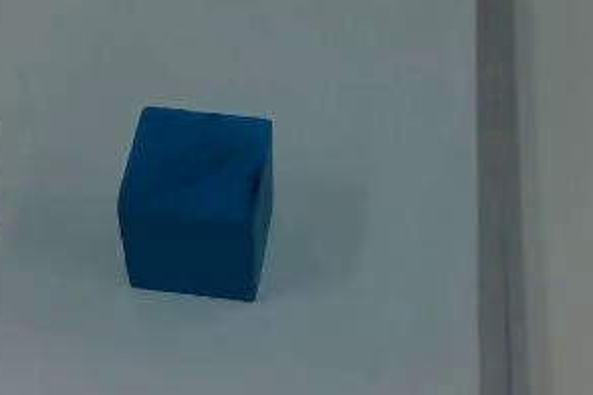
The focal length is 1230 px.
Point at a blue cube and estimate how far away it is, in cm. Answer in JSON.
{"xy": [196, 202], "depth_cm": 42.7}
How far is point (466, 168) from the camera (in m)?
0.50
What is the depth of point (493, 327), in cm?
45.3
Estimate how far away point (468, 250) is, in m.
0.47
